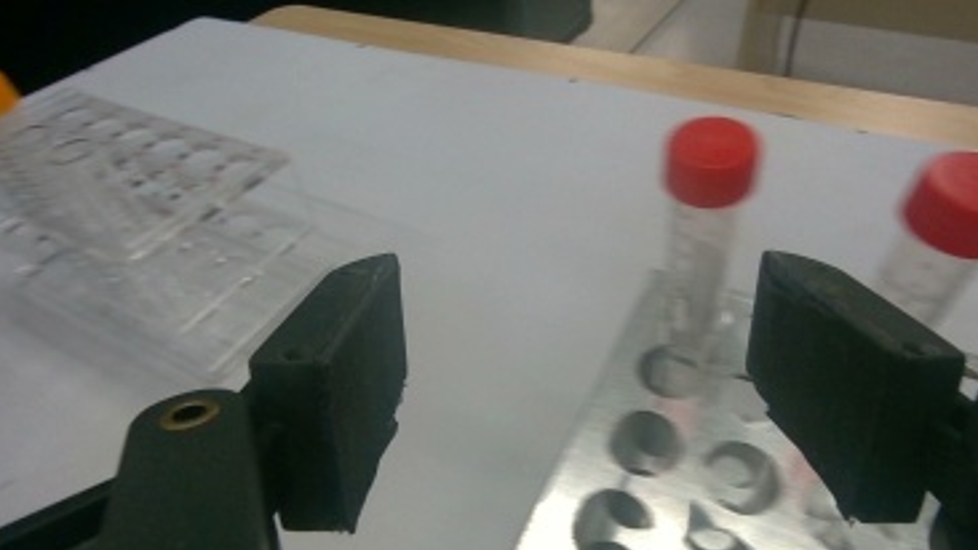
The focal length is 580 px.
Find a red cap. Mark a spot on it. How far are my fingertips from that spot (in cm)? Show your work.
Where the fingertips would meet: pixel (582, 332), depth ≈ 11.2 cm
Red cap: pixel (712, 145), depth ≈ 12.6 cm
Forward = object depth − fingertip depth = 12.6 − 11.2 = 1.4 cm
Right of the fingertips ≈ 2.9 cm
Down from the fingertips ≈ -4.0 cm
Total distance = √(forward² + right² + down²) = √(1.4² + 2.9² + (-4.0)²) = 5.1 cm
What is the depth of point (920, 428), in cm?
6.8
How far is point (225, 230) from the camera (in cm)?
28.2
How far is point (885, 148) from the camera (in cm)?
35.6
